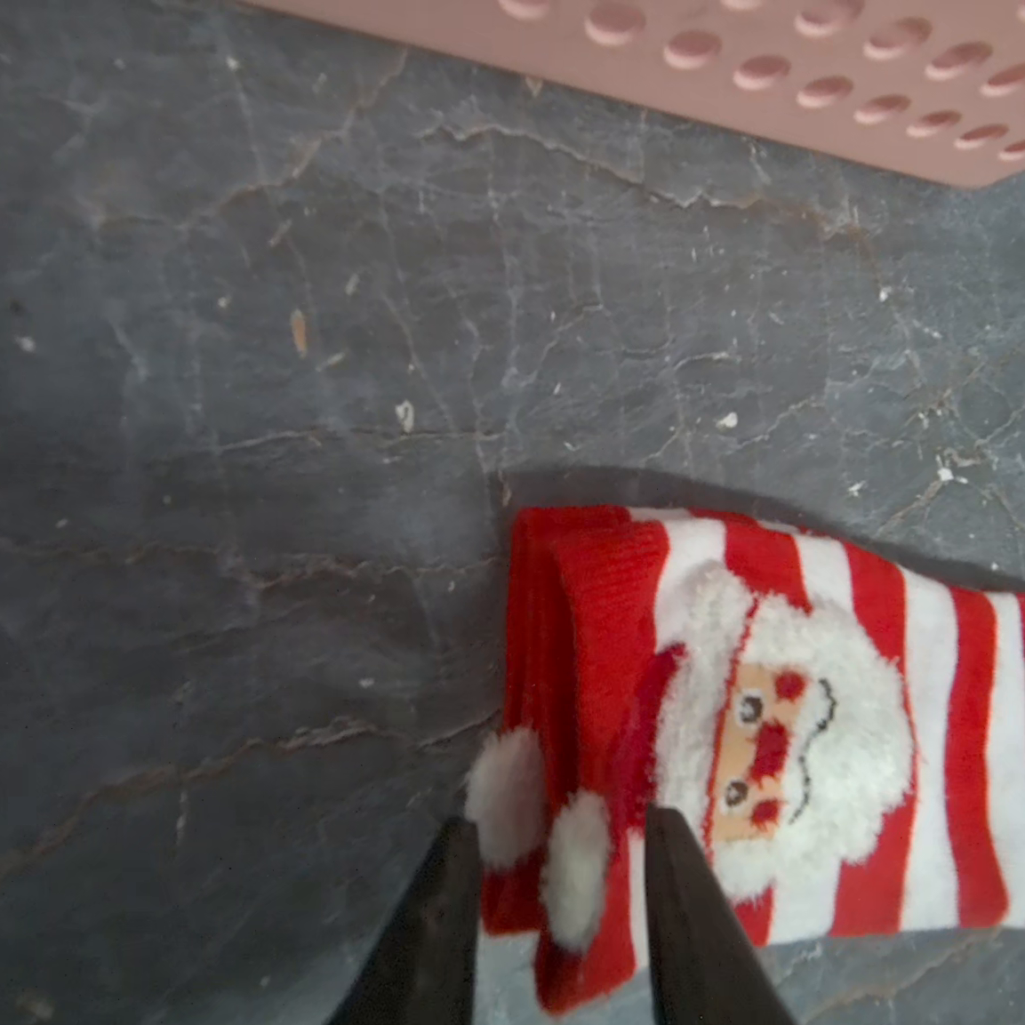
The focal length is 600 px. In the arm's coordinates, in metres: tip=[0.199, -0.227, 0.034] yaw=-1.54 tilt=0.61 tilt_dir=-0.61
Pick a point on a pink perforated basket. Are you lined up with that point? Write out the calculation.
Pink perforated basket: pixel (948, 91)
Where the gripper would land, going straight down: (557, 855)
Gap right in the image ≈ 0.076 m
Gap up in the image ≈ 0.127 m
Image right, in the arm's axes = (cos(yaw), sin(yaw)) = (cos(-1.54), sin(-1.54)) = (0.031, -1.000)
Image up, in the arm's axes = (-sin(yaw), cos(yaw)) = (1.000, 0.031)
Move = gap right × image right + gap up × image up = 0.076 × (0.031, -1.000) + 0.127 × (1.000, 0.031) = (0.129, -0.072) m
Goal = tip + move = (0.199, -0.227) + (0.129, -0.072) = (0.328, -0.299) m
Distance to move = √(0.129² + (-0.072)²) = 0.148 m
Lined up (within 0.02 m)? 0.148 ≥ 0.02, so no
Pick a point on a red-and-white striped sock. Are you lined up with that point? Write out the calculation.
Red-and-white striped sock: pixel (931, 757)
Where the gripper would land, going straight down: (557, 855)
Gap right in the image ≈ 0.096 m
Gap up in the image ≈ -0.001 m
Image right, in the arm's axes = (cos(yaw), sin(yaw)) = (cos(-1.54), sin(-1.54)) = (0.031, -1.000)
Image up, in the arm's axes = (-sin(yaw), cos(yaw)) = (1.000, 0.031)
Move = gap right × image right + gap up × image up = 0.096 × (0.031, -1.000) + (-0.001) × (1.000, 0.031) = (0.002, -0.096) m
Goal = tip + move = (0.199, -0.227) + (0.002, -0.096) = (0.201, -0.323) m
Distance to move = √(0.002² + (-0.096)²) = 0.096 m
Lined up (within 0.02 m)? 0.096 ≥ 0.02, so no
